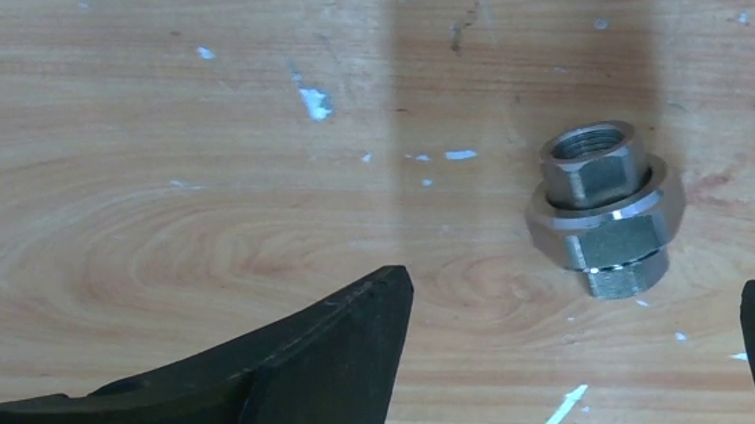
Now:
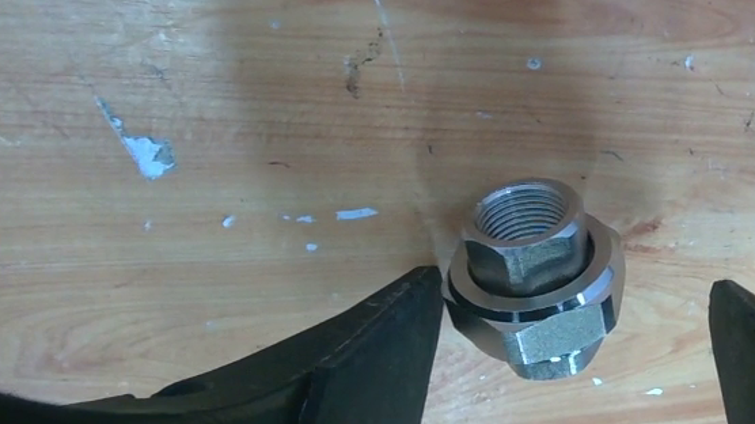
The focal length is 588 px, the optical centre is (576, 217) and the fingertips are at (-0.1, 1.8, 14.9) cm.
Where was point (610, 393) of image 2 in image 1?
[695, 351]
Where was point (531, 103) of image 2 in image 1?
[600, 60]
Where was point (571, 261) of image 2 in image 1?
[627, 183]
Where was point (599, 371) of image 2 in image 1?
[682, 326]
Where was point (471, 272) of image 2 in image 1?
[544, 196]
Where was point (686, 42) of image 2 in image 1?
[739, 0]
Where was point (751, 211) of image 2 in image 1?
out of view
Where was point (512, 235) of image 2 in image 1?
[576, 157]
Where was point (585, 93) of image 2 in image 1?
[648, 49]
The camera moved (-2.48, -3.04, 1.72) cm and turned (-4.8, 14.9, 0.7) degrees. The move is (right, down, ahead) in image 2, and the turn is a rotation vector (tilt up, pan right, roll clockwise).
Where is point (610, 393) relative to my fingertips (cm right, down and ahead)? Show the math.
Same point in image 1: (695, 351)
Lens distortion: small
Corrected for the turn = (695, 351) rotated by (4.8, -14.9, -0.7) degrees = (541, 297)
Parallax in y = 297 - 393 = -96 px
Pixels from centre = 297 - 217 = 80 px
Depth = (focal length × move down - pixels from centre × move ahead) / parallax = (588 × (-3.04) - 80 × 1.72) / (-96) = (-1787.52 - 137.6) / (-96) = -1925.12 / (-96) = 20.1 cm
Right of the camera = (x - centre x) × depth / focal length = (610 - 576) × 20.1 / 588 = 1.2 cm
Down from the camera = (y - centre y) × depth / focal length = (393 - 217) × 20.1 / 588 = 6.0 cm
Offset = (right, down, depth) - fingertips = (1.2, 6.0, 20.1) - (-0.1, 1.8, 14.9) = (1.3, 4.2, 5.2) cm
Between the fingers? no
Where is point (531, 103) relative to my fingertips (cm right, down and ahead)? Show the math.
Same point in image 1: (600, 60)
Lens distortion: small
Corrected for the turn = (600, 60) rotated by (4.8, -14.9, -0.7) degrees = (441, 2)
Parallax in y = 2 - 103 = -101 px
Pixels from centre = 2 - 217 = -215 px
Depth = (focal length × move down - pixels from centre × move ahead) / parallax = (588 × (-3.04) - (-215) × 1.72) / (-101) = (-1787.52 - (-369.8)) / (-101) = -1417.72 / (-101) = 14.0 cm
Right of the camera = (x - centre x) × depth / focal length = (531 - 576) × 14.0 / 588 = -1.1 cm
Down from the camera = (y - centre y) × depth / focal length = (103 - 217) × 14.0 / 588 = -2.7 cm
Offset = (right, down, depth) - fingertips = (-1.1, -2.7, 14.0) - (-0.1, 1.8, 14.9) = (-1.0, -4.5, -0.9) cm
Between the fingers? no
